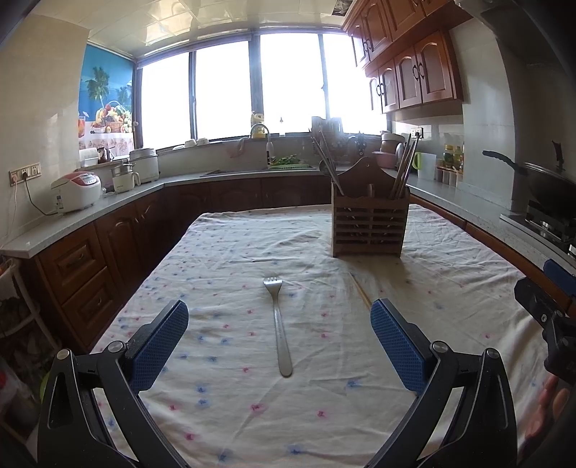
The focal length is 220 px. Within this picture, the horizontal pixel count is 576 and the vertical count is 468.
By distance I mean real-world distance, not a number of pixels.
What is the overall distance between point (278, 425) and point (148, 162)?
195.5cm

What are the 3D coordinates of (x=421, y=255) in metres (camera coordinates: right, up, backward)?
(0.295, -0.040, -0.385)

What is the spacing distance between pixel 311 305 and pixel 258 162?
69.00 inches

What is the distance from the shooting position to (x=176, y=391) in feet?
0.537

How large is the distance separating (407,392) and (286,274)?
26.2cm

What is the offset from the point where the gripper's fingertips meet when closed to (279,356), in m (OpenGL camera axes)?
(0.002, -0.093, -0.082)

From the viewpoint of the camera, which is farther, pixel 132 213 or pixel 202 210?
pixel 202 210

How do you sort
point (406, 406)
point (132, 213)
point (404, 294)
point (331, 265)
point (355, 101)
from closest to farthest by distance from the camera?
point (406, 406) < point (404, 294) < point (331, 265) < point (132, 213) < point (355, 101)

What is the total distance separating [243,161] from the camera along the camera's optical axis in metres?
1.871

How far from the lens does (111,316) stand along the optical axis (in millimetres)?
823

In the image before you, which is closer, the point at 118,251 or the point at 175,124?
the point at 118,251

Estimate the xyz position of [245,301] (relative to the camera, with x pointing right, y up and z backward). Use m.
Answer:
(-0.044, -0.093, -0.303)

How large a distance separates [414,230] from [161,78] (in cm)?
263.1

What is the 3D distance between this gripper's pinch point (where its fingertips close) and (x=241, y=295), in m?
0.201

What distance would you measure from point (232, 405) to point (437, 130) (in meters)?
1.803

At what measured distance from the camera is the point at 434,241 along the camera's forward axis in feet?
1.446

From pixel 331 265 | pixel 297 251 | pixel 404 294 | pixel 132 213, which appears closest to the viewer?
pixel 404 294

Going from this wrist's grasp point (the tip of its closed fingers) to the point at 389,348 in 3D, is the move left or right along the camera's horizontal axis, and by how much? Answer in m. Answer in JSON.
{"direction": "right", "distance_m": 0.052}

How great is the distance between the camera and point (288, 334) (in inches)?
9.55

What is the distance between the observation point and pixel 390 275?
1.106 feet

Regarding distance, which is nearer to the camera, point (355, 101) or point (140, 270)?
point (140, 270)

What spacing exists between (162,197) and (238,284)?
4.447 ft

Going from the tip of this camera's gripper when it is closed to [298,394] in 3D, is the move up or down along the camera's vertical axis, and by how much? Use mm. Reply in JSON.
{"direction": "down", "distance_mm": 111}

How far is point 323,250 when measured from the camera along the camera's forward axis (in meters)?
0.445

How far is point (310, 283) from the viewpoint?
1.117 ft

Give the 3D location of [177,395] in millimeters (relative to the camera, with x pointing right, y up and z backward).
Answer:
(-97, -155, -160)

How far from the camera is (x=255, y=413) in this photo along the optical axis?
14.8 centimetres
